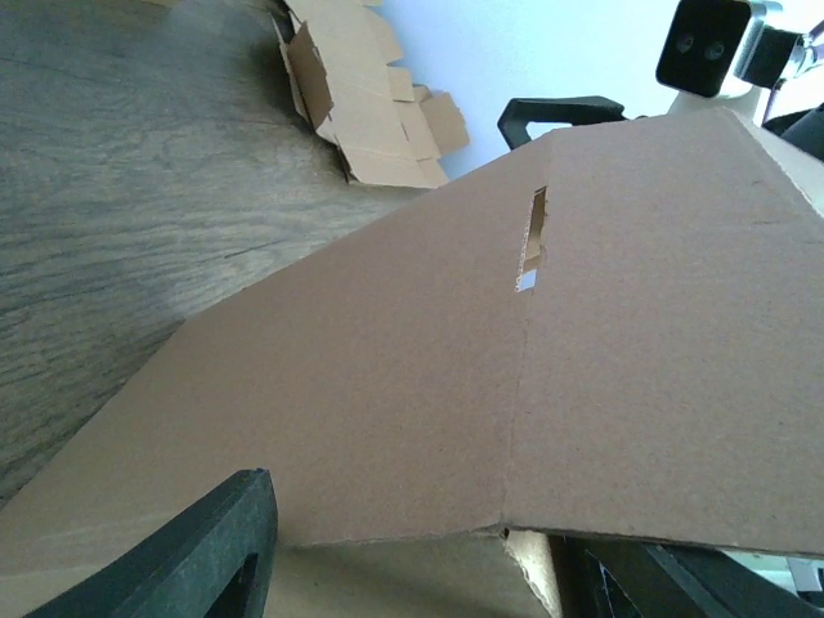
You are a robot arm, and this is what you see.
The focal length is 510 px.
pre-approach TCP alignment for the cardboard at 636,395 = right: 3.3 cm; up: 2.8 cm
